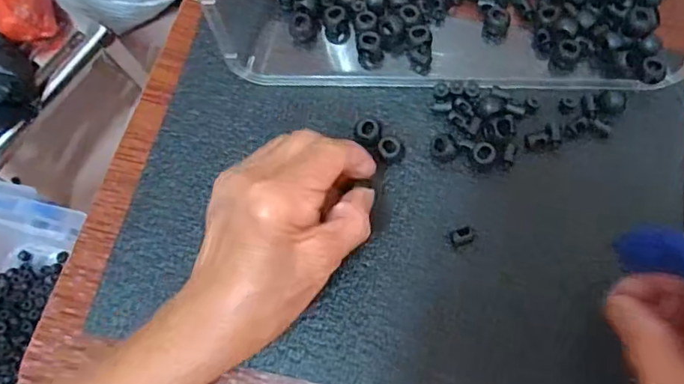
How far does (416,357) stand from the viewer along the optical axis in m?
0.309

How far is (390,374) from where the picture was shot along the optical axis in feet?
1.006

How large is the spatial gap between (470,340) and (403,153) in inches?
4.71

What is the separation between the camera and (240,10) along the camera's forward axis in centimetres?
37.9

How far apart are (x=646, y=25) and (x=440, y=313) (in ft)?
0.722

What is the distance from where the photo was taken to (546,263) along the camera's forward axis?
317mm

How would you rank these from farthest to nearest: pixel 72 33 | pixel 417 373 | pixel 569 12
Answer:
pixel 72 33
pixel 569 12
pixel 417 373

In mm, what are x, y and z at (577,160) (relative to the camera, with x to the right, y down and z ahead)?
(150, -20, 325)

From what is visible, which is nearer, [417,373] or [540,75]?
[417,373]

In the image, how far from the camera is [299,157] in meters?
0.259

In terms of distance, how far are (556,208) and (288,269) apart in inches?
6.93

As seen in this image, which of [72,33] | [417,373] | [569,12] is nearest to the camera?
[417,373]

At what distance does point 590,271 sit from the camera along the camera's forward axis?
0.314 meters

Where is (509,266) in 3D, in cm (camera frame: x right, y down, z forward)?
(10.2, 4.5, 31.8)

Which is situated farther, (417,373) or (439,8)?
(439,8)

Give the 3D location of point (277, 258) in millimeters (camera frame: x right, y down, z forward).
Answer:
(-28, 29, 242)

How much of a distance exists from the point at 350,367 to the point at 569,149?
0.188m

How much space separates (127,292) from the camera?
1.085 ft

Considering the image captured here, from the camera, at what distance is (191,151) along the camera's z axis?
0.354 meters

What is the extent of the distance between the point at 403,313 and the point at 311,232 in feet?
0.318

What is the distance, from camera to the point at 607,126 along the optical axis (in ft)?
1.051

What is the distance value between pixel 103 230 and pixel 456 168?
0.228m

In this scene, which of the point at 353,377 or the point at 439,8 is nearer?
the point at 353,377
